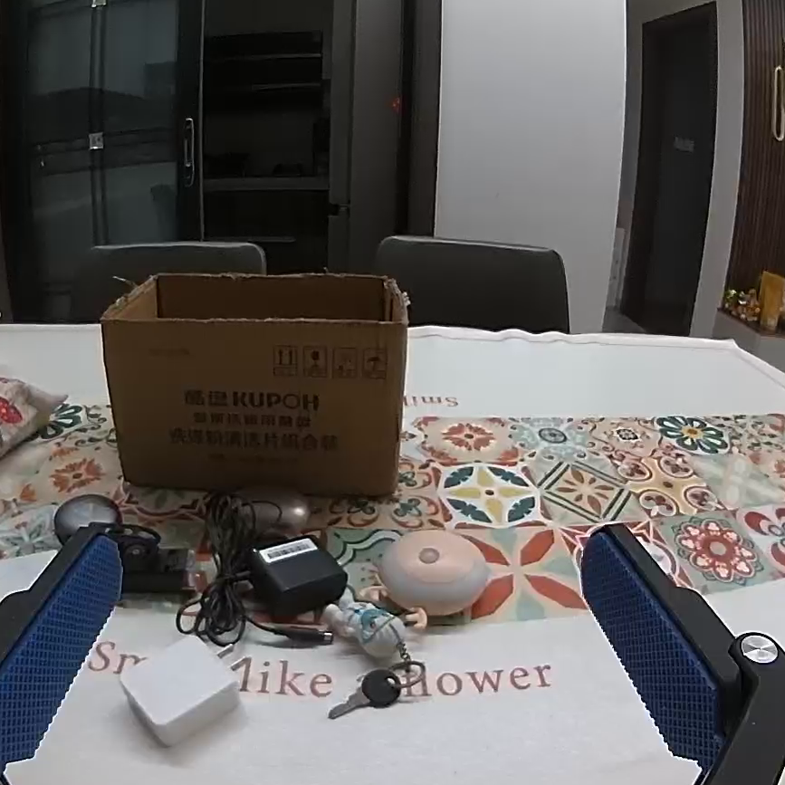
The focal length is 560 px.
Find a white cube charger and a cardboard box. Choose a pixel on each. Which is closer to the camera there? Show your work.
White cube charger: pixel (182, 688), depth ≈ 24.4 cm
Cardboard box: pixel (237, 378), depth ≈ 39.7 cm
Depths: 24.4 < 39.7
Closer: white cube charger
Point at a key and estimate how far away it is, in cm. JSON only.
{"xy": [378, 688], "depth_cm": 27.0}
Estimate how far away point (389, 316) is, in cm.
46.9
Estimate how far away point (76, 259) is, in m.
1.75
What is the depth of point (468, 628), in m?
0.32
